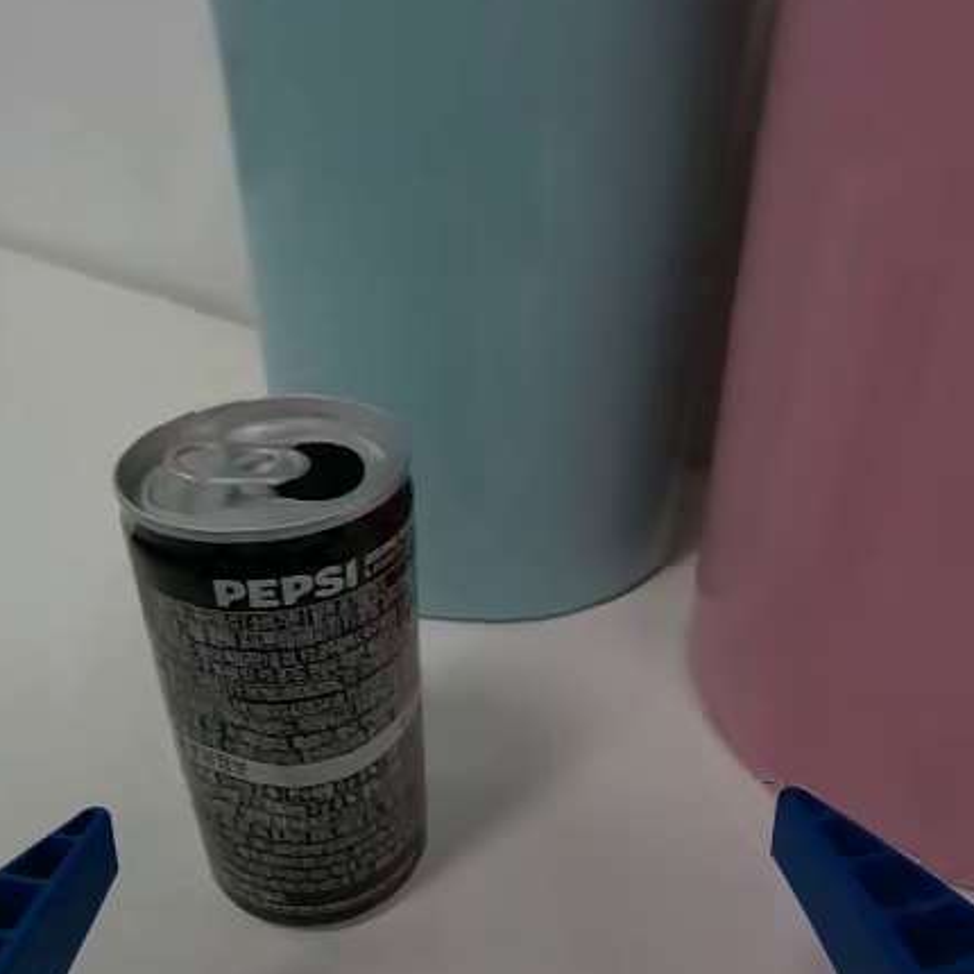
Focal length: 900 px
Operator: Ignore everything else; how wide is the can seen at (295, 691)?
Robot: around 1.9 inches
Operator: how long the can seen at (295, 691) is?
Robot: around 4.5 inches
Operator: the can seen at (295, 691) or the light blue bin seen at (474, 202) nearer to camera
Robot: the can
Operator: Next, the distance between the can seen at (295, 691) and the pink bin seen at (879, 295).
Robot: around 4.9 inches
